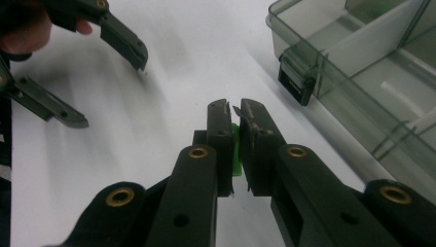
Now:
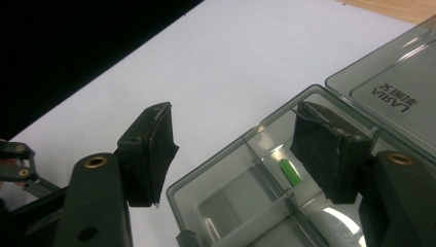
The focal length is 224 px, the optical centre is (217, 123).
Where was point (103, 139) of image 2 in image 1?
[146, 15]
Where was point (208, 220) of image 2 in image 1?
hidden
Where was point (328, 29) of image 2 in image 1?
out of view
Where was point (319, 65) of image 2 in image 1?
out of view
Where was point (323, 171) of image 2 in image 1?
on the gripper
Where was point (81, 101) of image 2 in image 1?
out of view
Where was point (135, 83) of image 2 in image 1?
out of view
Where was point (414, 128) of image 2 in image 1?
out of view
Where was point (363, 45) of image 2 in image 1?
out of view
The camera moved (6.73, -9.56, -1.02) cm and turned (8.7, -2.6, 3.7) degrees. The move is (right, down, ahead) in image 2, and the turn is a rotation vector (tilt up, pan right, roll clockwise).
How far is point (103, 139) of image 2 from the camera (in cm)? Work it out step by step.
Match in image 1: (146, 15)
Lens distortion: small
With the camera's turn undone = (146, 15) rotated by (-8.7, 2.6, -3.7) degrees = (155, 59)
Parallax in y = 59 - 139 = -80 px
Pixels from centre = 59 - 123 = -64 px
Depth = (focal length * move down - pixels from centre * move ahead) / parallax = (224 * (-9.56) - (-64) * (-1.02)) / (-80) = (-2141.44 - 65.28) / (-80) = -2206.72 / (-80) = 27.6 cm
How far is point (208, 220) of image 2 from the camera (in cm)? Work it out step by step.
Match in image 1: hidden, so can't triangulate
Depth by eye ≈ 17.3 cm
